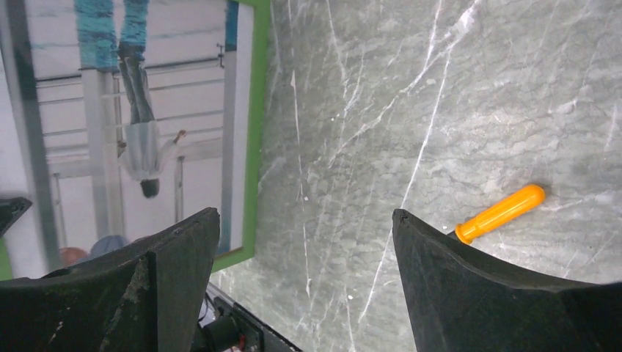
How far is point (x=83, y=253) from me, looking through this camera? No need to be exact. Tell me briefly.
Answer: Estimated at 385mm.
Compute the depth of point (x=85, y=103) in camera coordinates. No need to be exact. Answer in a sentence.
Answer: The camera is 328mm from point (x=85, y=103).
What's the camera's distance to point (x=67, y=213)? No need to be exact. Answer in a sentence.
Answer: That's 354mm.
